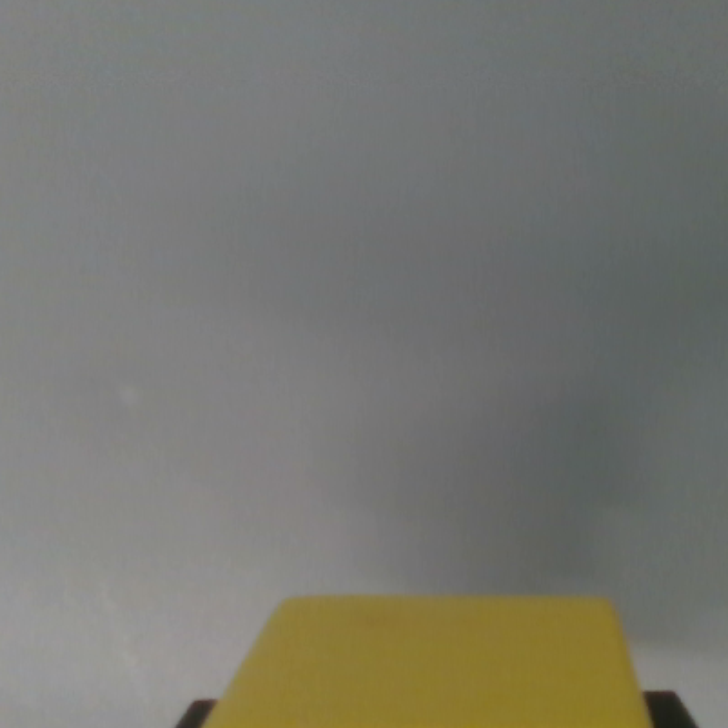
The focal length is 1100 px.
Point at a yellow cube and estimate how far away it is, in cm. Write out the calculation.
Position in the image: (354, 685)
Endpoints: (229, 686), (638, 686)
Size in the image = 638 - 229 = 409 px
True size ≈ 4.4 cm
Depth = focal length × true size / size in the image = 1100 × 4.4 / 409 = 11.8 cm
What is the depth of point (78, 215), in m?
0.184
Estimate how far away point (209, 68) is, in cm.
17.9
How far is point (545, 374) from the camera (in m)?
0.180
